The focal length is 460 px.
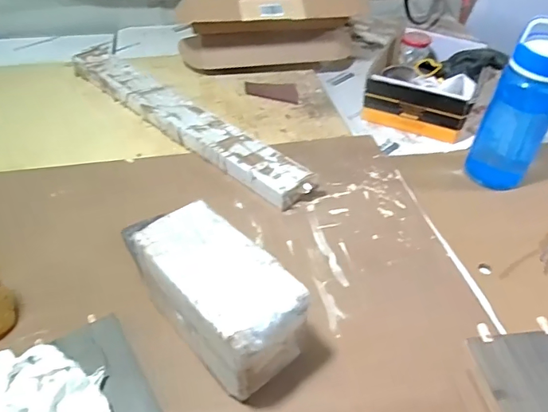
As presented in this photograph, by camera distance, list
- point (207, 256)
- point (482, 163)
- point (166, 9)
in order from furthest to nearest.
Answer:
point (166, 9), point (482, 163), point (207, 256)

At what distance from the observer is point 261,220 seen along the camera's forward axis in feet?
2.440

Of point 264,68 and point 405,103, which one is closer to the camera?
point 405,103

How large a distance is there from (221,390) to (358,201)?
0.390m

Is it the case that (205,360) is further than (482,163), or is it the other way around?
(482,163)

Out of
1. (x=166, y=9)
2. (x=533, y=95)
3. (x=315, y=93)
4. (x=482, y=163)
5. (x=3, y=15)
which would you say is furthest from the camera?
(x=166, y=9)

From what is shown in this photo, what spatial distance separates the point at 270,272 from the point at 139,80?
25.92 inches

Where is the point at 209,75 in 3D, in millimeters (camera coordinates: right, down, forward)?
(-153, -309, 1093)

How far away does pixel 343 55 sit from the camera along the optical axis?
3.772ft

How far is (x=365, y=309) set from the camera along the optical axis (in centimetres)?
62.3

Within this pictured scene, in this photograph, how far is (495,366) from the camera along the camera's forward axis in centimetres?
39.4

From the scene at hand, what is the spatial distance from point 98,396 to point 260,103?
2.295 feet

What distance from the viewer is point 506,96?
75.1 cm

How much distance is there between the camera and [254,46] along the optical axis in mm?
1104

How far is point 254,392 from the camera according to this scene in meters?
0.522

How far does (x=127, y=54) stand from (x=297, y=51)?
17.42 inches

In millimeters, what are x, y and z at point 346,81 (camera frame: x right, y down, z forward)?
(177, -305, 1134)

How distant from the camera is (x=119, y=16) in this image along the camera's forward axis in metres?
1.330

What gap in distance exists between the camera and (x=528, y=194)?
878 millimetres

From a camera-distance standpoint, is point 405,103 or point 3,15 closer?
point 405,103

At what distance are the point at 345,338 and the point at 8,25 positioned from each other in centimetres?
119.7

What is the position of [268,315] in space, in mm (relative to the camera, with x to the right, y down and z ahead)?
(-5, 110, 467)

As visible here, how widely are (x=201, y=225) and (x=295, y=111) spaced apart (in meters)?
0.512
